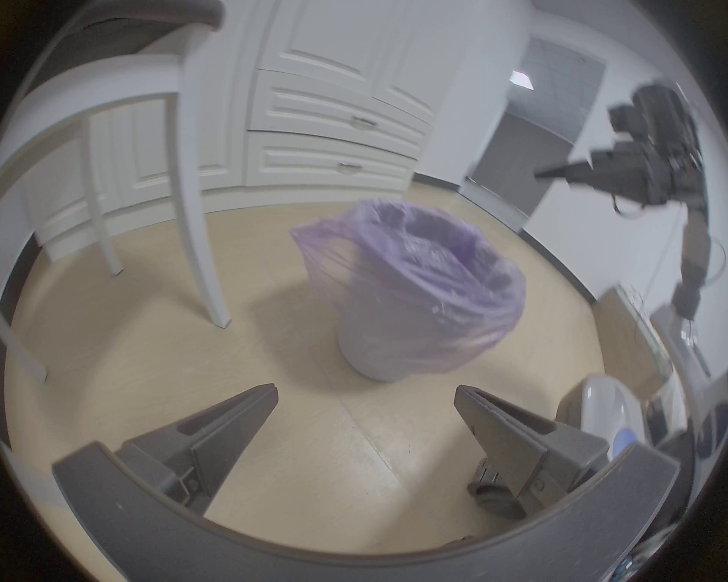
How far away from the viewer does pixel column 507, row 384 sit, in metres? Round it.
0.39 m
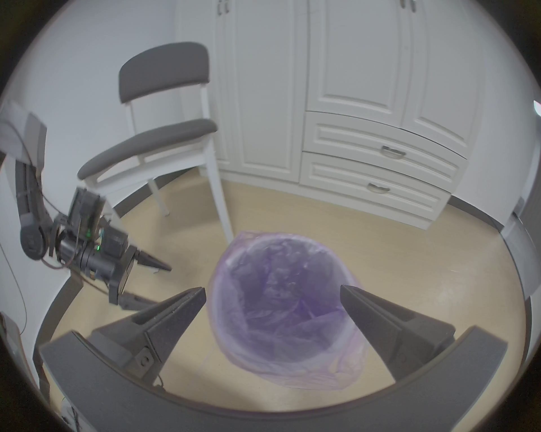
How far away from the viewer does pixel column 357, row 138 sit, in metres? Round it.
0.50 m
